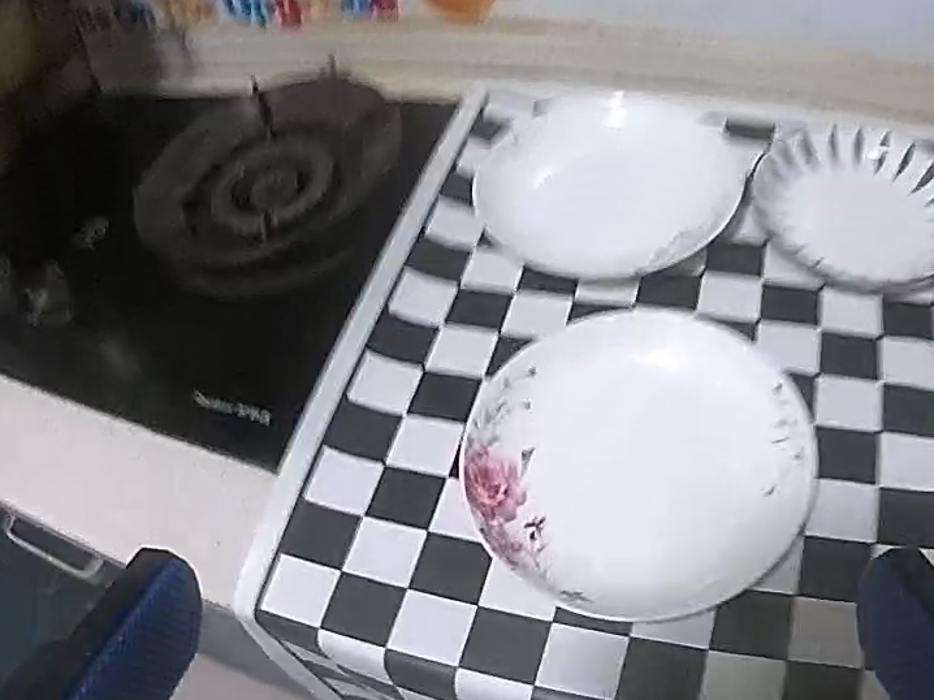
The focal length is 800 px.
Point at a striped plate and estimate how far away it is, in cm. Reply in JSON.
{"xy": [863, 210], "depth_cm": 57.6}
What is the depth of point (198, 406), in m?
0.536
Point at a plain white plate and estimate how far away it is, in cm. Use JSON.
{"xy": [606, 203], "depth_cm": 61.7}
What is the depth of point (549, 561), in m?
0.434
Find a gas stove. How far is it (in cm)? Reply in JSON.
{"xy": [249, 203], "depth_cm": 64.1}
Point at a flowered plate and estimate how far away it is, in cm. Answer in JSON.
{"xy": [639, 463], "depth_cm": 46.8}
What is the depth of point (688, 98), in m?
0.690
